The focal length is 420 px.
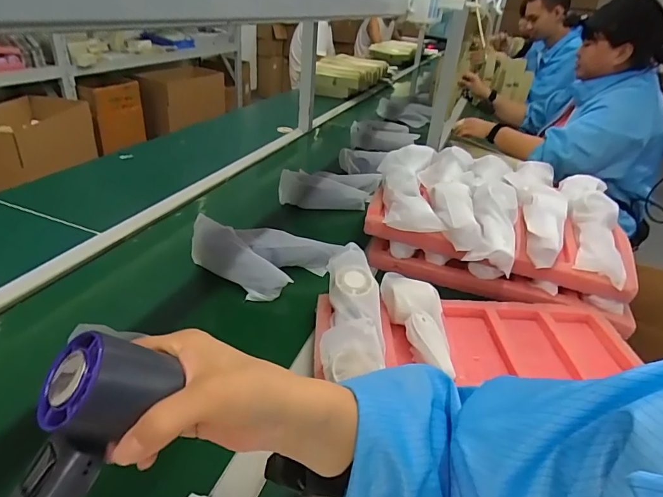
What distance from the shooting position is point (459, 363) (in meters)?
0.55

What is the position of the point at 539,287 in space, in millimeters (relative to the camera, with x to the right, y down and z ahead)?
(330, 62, 667)

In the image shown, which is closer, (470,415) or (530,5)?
(470,415)

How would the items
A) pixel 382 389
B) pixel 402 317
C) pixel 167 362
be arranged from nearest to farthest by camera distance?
pixel 167 362 < pixel 382 389 < pixel 402 317

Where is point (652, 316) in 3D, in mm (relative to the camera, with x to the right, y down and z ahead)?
(892, 188, 1170)

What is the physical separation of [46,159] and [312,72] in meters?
1.45

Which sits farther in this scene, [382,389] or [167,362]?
[382,389]

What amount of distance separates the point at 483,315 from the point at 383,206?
261mm

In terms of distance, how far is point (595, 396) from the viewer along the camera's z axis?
9.75 inches

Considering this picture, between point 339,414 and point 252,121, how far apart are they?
1.20 meters

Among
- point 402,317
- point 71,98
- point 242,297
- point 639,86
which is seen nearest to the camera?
point 402,317

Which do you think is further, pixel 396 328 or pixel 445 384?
pixel 396 328

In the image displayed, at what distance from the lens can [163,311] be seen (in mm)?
589

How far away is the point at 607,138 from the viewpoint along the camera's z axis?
3.578ft

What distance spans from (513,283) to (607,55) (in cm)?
86.9

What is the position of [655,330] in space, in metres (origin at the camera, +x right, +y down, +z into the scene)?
(0.902, 0.229, 1.173)

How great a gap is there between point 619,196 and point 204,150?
1.21 meters

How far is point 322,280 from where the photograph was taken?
28.83 inches

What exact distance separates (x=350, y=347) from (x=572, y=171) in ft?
3.31

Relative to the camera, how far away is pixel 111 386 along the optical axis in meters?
0.23

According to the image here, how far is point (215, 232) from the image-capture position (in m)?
0.68

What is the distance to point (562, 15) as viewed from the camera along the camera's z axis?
1.70m

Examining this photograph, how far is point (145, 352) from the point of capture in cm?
25.5
